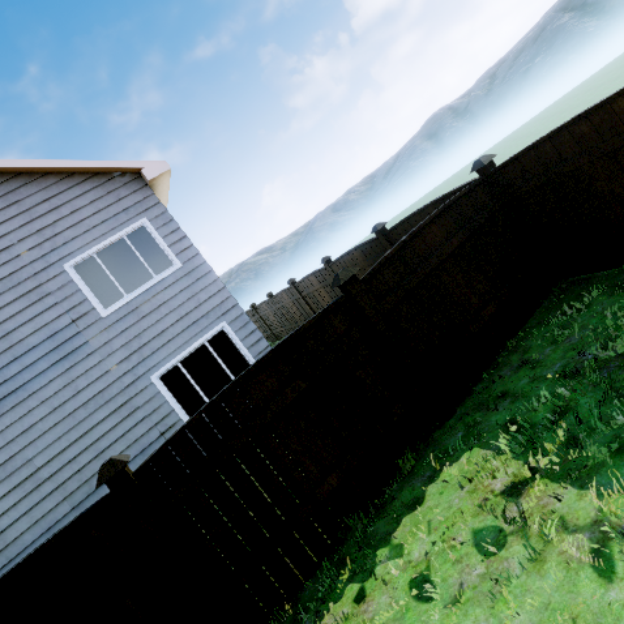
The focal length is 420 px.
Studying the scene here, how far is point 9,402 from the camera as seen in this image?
8138 mm

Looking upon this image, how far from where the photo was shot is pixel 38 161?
8.48 metres

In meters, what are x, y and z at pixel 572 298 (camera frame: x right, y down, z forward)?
(3.57, -0.22, 5.81)

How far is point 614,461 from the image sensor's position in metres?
3.38

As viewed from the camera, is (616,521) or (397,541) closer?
(616,521)

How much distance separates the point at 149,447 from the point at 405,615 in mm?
6845

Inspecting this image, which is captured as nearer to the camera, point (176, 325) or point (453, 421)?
point (453, 421)

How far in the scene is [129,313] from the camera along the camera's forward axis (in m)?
9.07

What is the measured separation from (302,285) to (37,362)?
8029 mm

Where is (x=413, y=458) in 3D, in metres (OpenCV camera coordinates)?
(1.18, 1.70, 5.13)

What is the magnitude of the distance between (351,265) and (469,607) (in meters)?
8.39

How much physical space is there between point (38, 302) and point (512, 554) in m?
9.00

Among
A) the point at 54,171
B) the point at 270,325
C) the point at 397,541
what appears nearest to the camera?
the point at 397,541

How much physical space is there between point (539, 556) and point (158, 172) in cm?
945

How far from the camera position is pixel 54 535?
3783 millimetres

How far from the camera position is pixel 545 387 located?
464 cm

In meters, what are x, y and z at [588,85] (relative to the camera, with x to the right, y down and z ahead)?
(22.43, -18.54, 32.80)

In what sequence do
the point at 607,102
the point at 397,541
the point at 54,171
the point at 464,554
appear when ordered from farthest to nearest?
the point at 54,171 > the point at 607,102 > the point at 397,541 > the point at 464,554

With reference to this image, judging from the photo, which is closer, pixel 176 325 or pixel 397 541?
pixel 397 541

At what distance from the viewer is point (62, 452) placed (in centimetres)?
838

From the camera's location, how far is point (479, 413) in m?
5.02

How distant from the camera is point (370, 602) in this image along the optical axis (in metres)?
3.82

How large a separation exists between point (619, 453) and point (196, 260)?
843 centimetres
